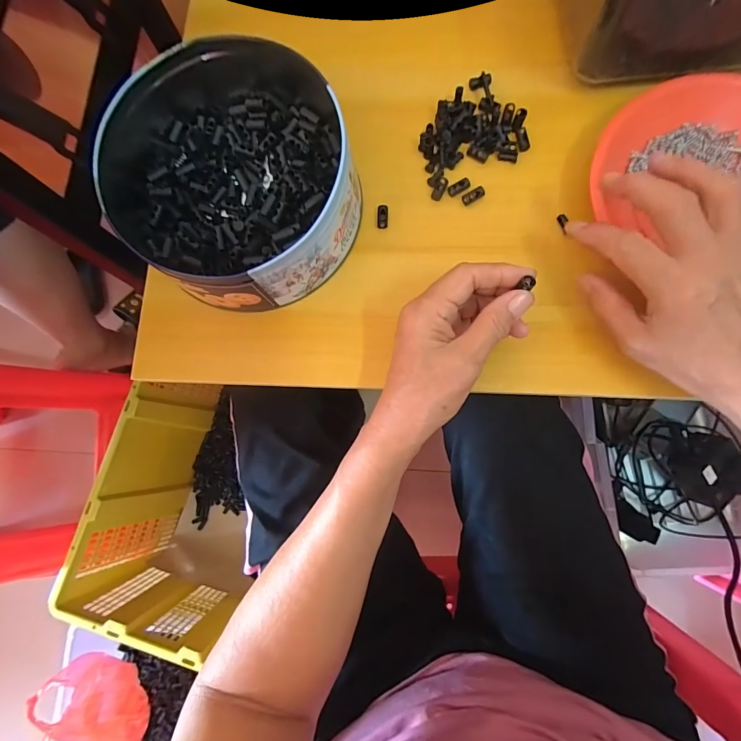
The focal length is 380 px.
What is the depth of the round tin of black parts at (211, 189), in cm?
30.2
